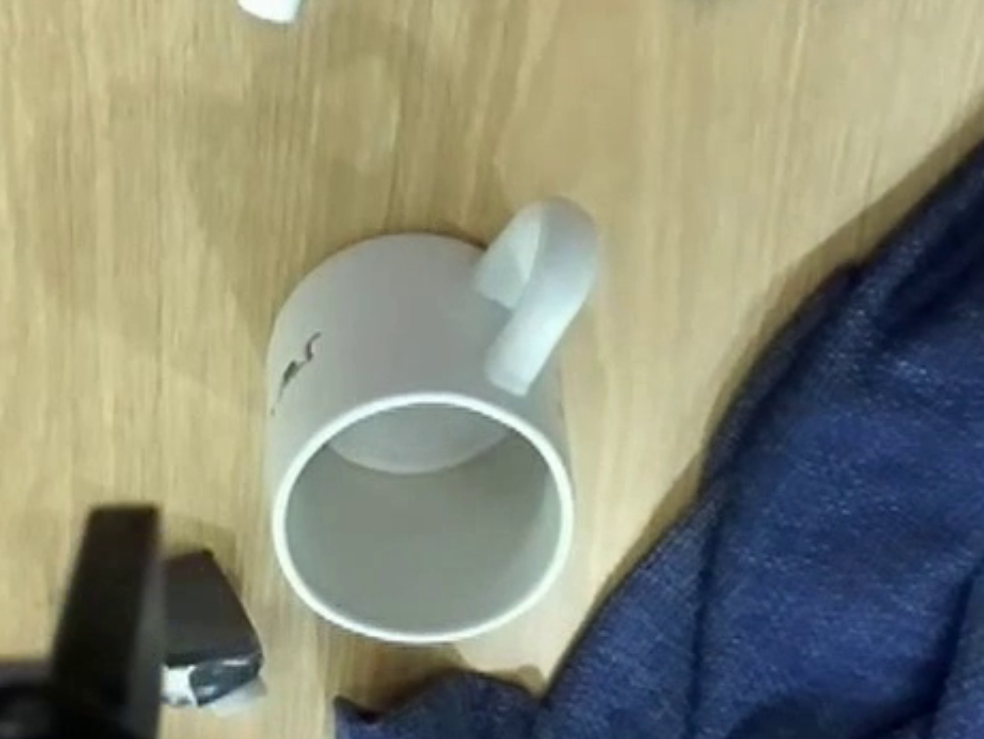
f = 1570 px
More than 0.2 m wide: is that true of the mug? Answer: No.
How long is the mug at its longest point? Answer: About 0.131 m.
